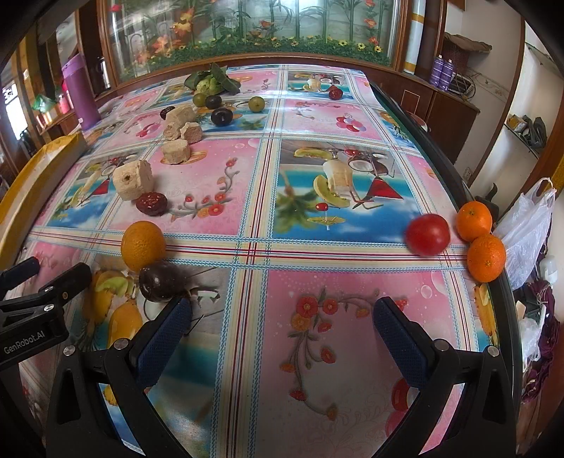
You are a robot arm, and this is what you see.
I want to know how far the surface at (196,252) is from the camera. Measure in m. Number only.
0.133
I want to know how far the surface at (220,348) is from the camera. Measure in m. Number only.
0.098
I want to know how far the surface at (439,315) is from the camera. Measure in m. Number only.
0.103
